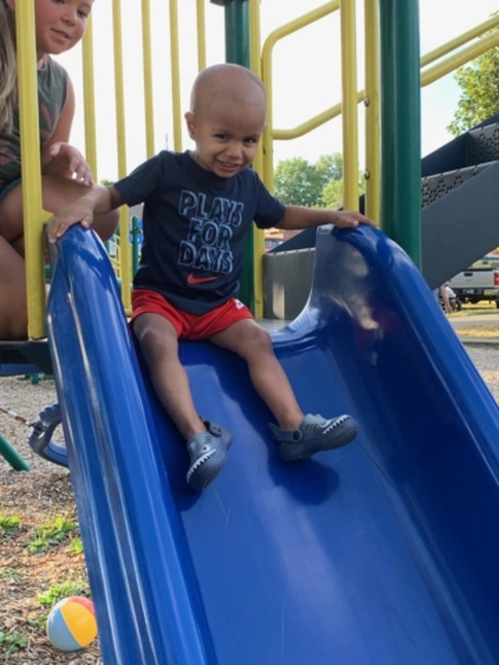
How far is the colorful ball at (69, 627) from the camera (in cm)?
221.1
